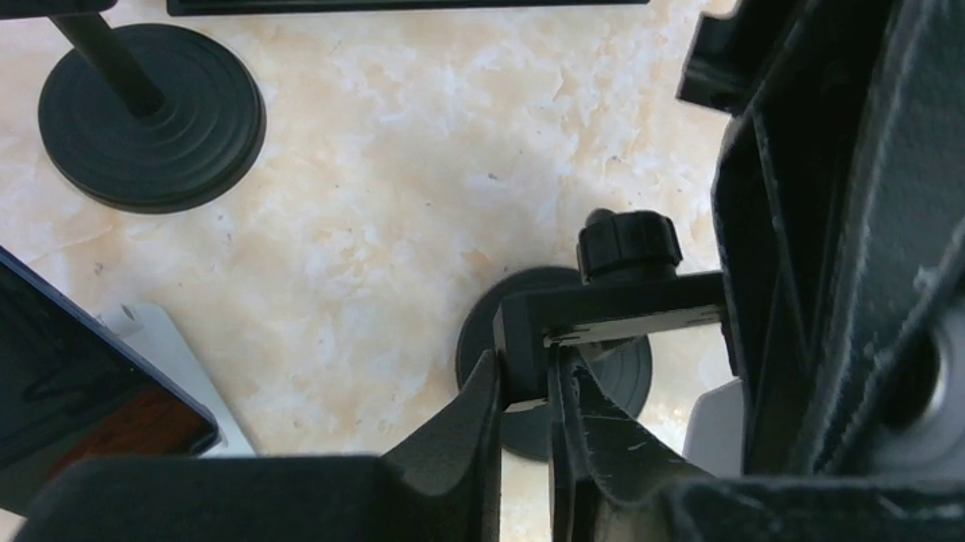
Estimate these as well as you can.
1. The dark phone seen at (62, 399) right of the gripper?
No
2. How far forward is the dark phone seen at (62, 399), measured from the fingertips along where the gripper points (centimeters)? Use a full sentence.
To be level with the dark phone seen at (62, 399), the gripper must still advance 1.9 cm.
